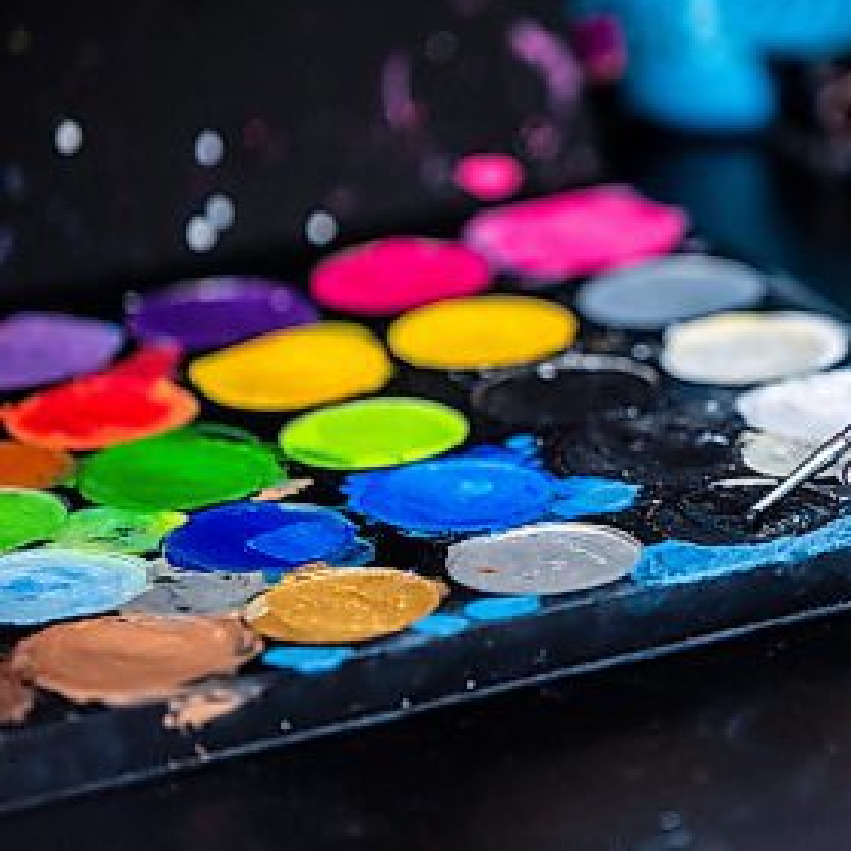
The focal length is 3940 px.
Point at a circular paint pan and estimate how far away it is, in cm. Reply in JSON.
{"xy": [132, 657], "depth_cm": 66.6}
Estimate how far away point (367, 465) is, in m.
0.743
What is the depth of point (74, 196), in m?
0.860
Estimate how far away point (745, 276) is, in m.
0.841
